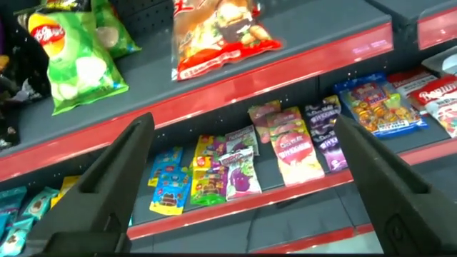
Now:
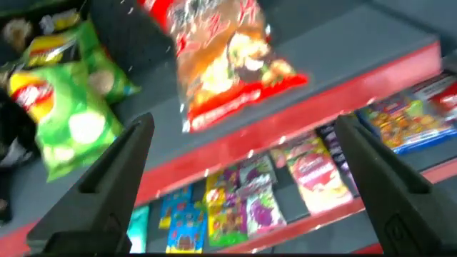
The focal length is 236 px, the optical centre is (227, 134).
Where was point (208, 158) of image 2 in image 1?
[191, 103]
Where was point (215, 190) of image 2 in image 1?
[202, 157]
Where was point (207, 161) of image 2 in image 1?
[191, 106]
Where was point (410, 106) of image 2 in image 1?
[389, 98]
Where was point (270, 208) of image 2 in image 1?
[249, 176]
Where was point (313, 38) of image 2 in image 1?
[295, 15]
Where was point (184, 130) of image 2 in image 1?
[173, 79]
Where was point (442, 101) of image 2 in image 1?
[419, 96]
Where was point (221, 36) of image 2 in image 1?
[211, 1]
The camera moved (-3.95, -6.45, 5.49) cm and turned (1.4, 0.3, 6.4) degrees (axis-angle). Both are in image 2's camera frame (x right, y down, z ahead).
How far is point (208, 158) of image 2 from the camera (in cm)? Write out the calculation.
Same point in image 1: (191, 103)
Lens distortion: small
Without the rotation = (191, 103) rotated by (-1.4, -0.3, -6.4) degrees = (187, 113)
Disparity in y = 113 - 158 = -45 px
Pixels from centre = 113 - 134 = -21 px
Depth = (focal length * move down - pixels from centre * move ahead) / disparity = (236 * (-6.45) - (-21) * 5.49) / (-45) = (-1522.2 - (-115.29)) / (-45) = -1406.91 / (-45) = 31.3 cm
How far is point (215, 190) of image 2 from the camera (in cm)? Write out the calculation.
Same point in image 1: (202, 157)
Lens distortion: small
Without the rotation = (202, 157) rotated by (-1.4, -0.3, -6.4) degrees = (204, 166)
Disparity in y = 166 - 190 = -24 px
Pixels from centre = 166 - 134 = 32 px
Depth = (focal length * move down - pixels from centre * move ahead) / disparity = (236 * (-6.45) - 32 * 5.49) / (-24) = (-1522.2 - 175.68) / (-24) = -1697.88 / (-24) = 70.7 cm
